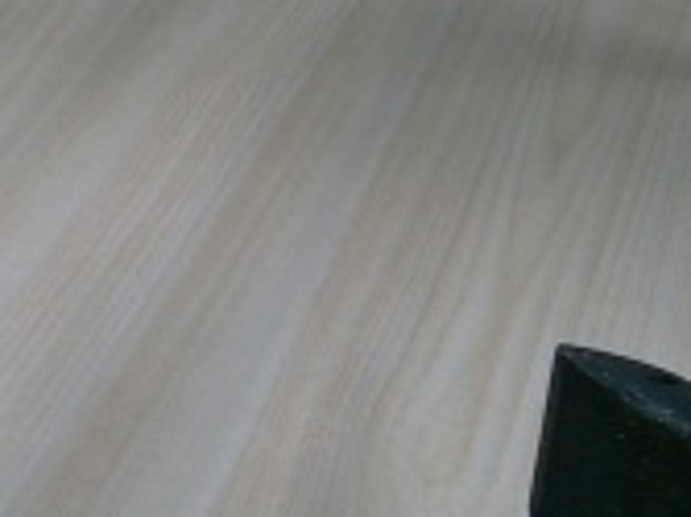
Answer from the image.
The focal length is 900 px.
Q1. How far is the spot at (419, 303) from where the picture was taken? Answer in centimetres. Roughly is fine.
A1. 20cm

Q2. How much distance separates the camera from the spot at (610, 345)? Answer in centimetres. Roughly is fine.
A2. 20cm

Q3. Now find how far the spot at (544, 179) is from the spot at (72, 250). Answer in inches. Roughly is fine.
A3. 5in

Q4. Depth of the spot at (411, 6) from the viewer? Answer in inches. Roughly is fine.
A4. 11in

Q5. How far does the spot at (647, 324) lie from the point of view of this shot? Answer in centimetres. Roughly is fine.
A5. 21cm

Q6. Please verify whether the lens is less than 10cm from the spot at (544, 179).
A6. no

